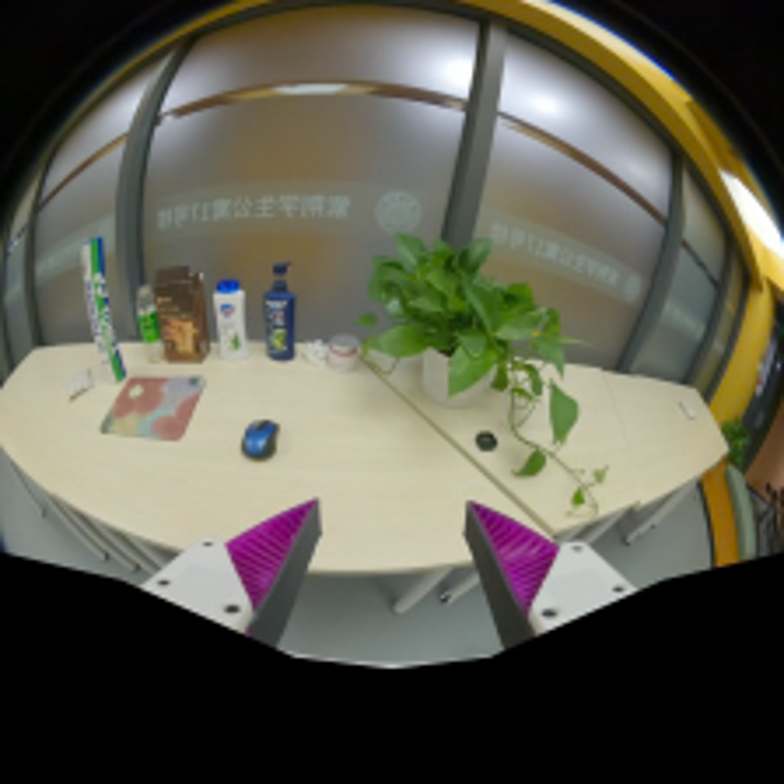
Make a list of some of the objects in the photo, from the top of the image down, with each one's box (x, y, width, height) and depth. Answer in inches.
1. green potted plant: [364, 234, 242, 277]; 20.0 in
2. dark blue pump bottle: [266, 262, 32, 98]; 24.9 in
3. brown box: [154, 266, 56, 98]; 21.7 in
4. white bottle: [214, 280, 34, 80]; 23.8 in
5. white bottle: [136, 284, 28, 80]; 22.5 in
6. colorful mouse pad: [102, 378, 104, 63]; 20.2 in
7. blue computer mouse: [242, 420, 38, 38]; 18.9 in
8. small black round object: [476, 430, 21, 22]; 23.6 in

